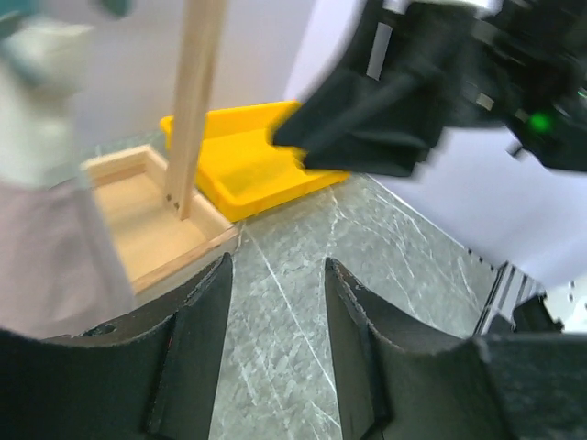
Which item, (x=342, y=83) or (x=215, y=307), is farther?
(x=342, y=83)

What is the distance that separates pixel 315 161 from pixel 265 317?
1.170 feet

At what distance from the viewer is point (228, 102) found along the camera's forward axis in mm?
846

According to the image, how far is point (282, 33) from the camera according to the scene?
0.833 metres

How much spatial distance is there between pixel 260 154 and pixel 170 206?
10.64 inches

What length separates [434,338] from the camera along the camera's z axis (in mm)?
67

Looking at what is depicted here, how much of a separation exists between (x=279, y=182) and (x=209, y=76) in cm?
33.7

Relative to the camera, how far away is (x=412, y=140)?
0.729ft

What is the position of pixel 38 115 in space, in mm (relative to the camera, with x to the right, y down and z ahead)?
(-91, -38, 127)

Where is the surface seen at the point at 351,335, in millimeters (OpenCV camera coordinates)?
(14, 26, 82)

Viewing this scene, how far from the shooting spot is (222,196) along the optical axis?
22.80 inches

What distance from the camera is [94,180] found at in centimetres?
55.5

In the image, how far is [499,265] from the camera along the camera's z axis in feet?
2.726

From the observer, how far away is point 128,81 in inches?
23.96

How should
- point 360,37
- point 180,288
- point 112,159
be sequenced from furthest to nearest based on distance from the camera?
point 112,159 → point 360,37 → point 180,288

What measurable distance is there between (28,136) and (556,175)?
0.840 m

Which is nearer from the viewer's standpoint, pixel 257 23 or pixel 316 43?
pixel 257 23
